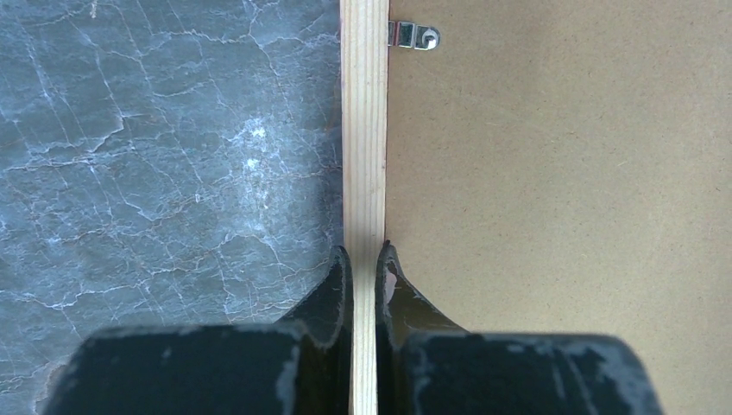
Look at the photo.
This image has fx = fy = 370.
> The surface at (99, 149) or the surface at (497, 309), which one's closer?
the surface at (99, 149)
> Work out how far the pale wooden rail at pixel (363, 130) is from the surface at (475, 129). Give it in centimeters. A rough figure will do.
about 5cm
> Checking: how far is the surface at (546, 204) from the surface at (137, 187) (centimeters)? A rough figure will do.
about 17cm
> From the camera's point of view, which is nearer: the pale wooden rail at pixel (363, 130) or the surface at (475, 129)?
the pale wooden rail at pixel (363, 130)
